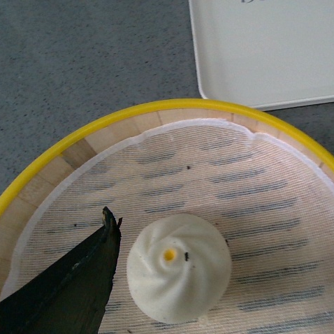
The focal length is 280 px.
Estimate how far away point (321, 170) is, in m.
0.16
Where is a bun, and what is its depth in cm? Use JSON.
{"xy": [178, 269], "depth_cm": 13.3}
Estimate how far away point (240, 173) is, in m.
0.20
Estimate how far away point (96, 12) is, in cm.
36.9
